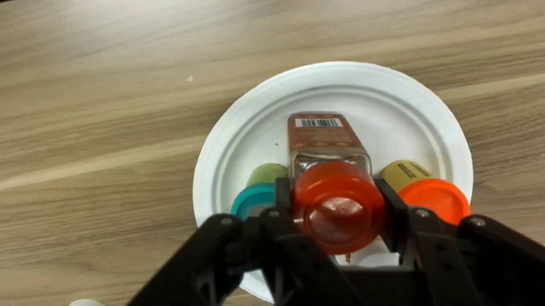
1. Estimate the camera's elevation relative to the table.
approx. 23.7 cm
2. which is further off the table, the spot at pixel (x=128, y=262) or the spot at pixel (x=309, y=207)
the spot at pixel (x=309, y=207)
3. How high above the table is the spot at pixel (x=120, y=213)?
approx. 0.0 cm
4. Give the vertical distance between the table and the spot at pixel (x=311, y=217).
approx. 11.8 cm
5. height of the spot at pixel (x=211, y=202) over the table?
approx. 1.7 cm
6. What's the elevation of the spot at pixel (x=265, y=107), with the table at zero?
approx. 1.9 cm
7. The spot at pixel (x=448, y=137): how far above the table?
approx. 2.0 cm
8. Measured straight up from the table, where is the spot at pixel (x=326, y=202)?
approx. 11.8 cm
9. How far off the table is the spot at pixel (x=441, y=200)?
approx. 5.4 cm
